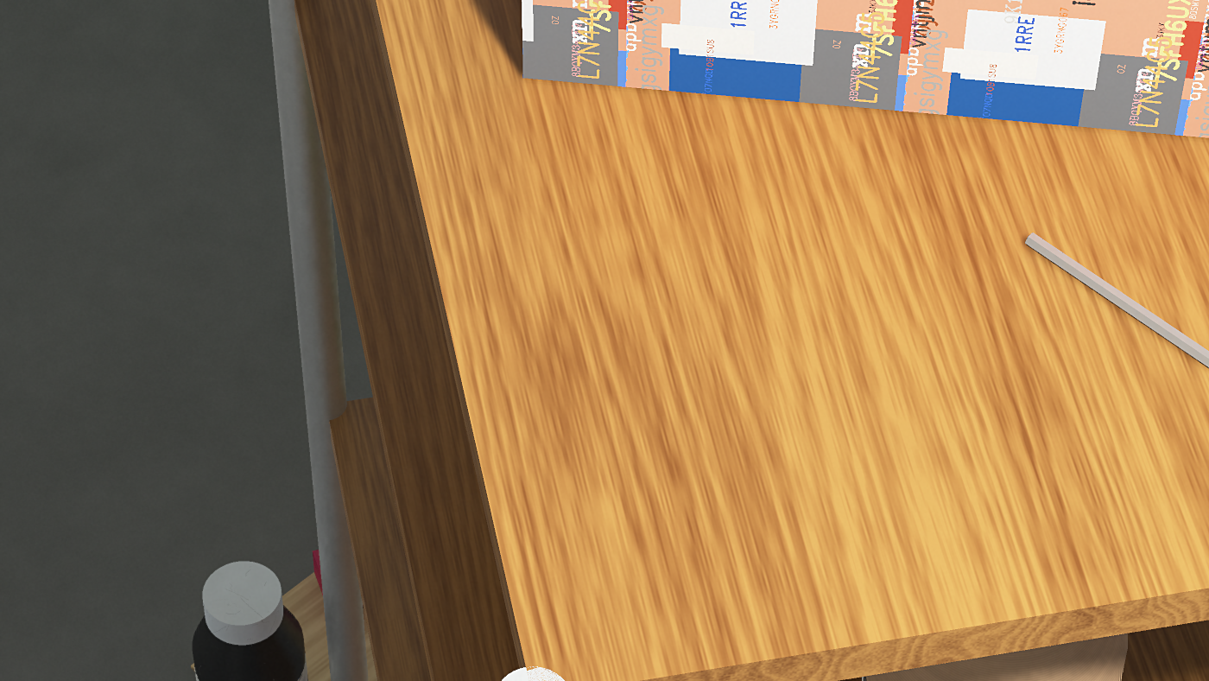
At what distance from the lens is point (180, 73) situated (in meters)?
1.716

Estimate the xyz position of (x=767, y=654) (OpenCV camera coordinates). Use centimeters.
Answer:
(3.2, 6.1, 71.6)

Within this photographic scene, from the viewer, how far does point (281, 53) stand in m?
1.154

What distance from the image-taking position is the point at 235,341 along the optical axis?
161.2 cm

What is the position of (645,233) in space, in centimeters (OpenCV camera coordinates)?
(0.9, -2.3, 78.6)

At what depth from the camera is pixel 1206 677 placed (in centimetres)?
97.1

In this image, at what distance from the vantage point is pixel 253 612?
1385mm

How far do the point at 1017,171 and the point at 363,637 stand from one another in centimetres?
65.5

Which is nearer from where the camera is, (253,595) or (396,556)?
(396,556)

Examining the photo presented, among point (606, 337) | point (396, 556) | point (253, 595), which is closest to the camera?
point (606, 337)

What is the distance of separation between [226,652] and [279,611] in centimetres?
2.6

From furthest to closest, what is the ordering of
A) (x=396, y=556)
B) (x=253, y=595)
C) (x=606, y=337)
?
1. (x=253, y=595)
2. (x=396, y=556)
3. (x=606, y=337)

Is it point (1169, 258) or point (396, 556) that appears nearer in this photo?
point (1169, 258)

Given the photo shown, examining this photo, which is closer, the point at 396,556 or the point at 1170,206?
the point at 1170,206

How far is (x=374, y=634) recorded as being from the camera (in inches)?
48.71

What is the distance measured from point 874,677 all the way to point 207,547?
73.2 centimetres

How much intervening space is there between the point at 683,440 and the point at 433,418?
28.2cm

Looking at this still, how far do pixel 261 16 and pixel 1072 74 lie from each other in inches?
38.89

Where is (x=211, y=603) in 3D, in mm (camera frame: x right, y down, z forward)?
(-149, 100, 1387)

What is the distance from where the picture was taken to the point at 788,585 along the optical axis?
727 millimetres

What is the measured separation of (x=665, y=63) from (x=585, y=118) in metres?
0.021

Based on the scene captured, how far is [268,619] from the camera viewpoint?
1385mm

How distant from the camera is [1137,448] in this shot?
2.458ft
